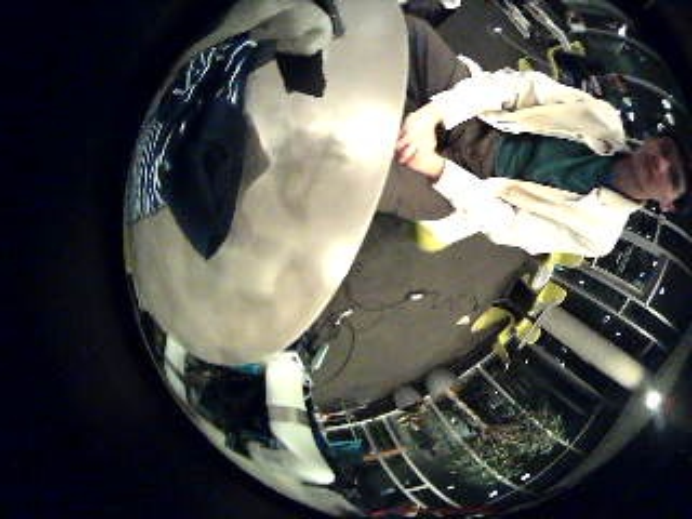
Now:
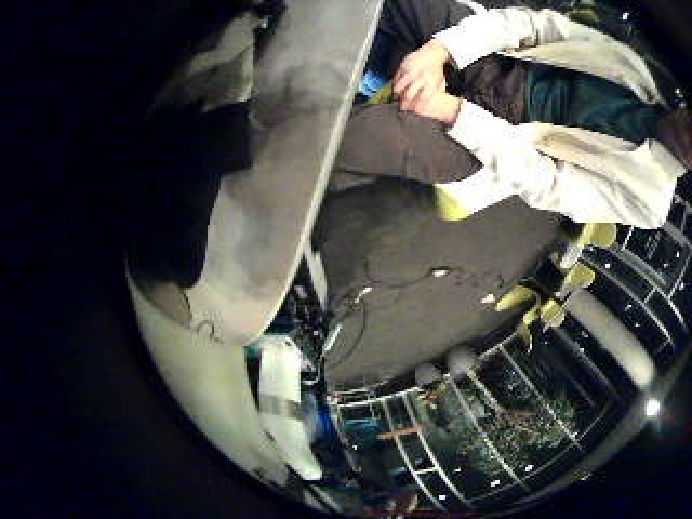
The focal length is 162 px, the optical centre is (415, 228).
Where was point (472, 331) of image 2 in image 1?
[450, 352]
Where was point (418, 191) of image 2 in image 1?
[399, 221]
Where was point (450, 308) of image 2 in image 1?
[428, 330]
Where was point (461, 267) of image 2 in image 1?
[437, 290]
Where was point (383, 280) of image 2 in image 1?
[363, 303]
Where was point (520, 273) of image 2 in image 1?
[492, 295]
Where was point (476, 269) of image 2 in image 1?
[451, 292]
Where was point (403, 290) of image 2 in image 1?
[382, 314]
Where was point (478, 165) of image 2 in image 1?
[453, 209]
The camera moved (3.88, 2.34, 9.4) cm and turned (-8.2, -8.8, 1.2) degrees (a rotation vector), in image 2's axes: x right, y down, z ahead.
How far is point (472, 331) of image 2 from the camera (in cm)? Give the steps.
Match in image 1: (450, 352)
Lens distortion: too large to triangulate
Depth ≈ 219.6 cm
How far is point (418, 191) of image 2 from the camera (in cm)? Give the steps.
Match in image 1: (399, 221)
Lens distortion: small
Without the rotation = (399, 221) rotated by (8.2, 8.8, -1.2) degrees = (424, 198)
Shift in y = 198 - 191 = 7 px, too small to triangulate
Depth ≈ 94.8 cm
